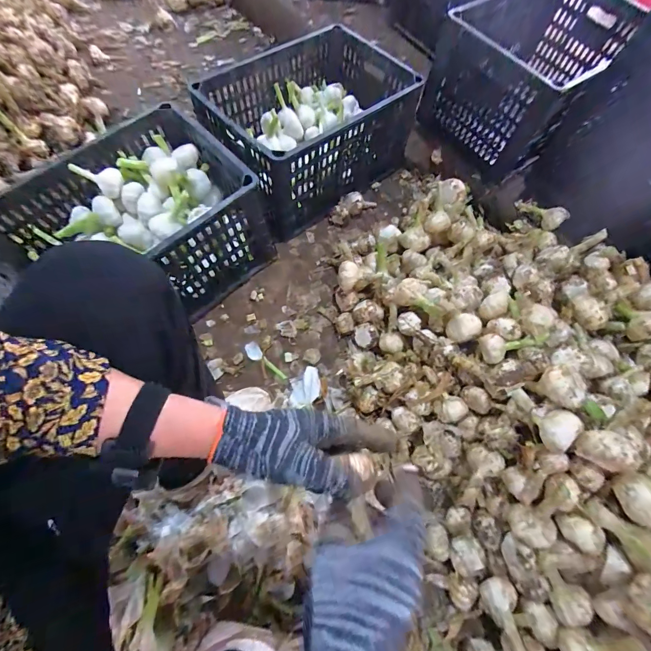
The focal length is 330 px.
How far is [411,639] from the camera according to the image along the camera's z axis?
0.537 meters

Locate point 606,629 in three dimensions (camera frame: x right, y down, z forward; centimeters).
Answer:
(37.7, 40.9, 44.4)

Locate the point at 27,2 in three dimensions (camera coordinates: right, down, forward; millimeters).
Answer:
(-950, -1030, 1056)

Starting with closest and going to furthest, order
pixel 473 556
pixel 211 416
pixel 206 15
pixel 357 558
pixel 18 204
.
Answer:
pixel 357 558 < pixel 211 416 < pixel 473 556 < pixel 18 204 < pixel 206 15

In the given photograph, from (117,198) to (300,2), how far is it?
1040 millimetres

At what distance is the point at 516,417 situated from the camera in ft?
1.695

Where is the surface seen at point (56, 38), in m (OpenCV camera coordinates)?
(-0.814, -0.867, 0.999)

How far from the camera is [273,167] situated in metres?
0.657

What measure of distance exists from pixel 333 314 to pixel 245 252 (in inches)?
9.10

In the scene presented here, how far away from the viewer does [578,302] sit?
1.934 ft

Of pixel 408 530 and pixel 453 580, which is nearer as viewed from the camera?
pixel 408 530

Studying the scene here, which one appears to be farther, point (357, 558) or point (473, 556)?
point (473, 556)

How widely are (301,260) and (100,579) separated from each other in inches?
25.34

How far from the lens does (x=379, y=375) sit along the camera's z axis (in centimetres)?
61.2

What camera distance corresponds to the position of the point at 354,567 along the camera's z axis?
0.753 ft

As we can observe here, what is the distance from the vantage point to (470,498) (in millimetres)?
528

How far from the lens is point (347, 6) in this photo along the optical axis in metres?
1.101

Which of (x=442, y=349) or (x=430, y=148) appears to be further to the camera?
(x=430, y=148)

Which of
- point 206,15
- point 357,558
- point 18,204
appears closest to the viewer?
point 357,558

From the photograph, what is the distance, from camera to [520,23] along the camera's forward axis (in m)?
0.864

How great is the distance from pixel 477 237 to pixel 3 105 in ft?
3.891

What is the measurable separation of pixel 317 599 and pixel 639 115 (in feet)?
3.419

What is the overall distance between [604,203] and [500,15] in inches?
21.14
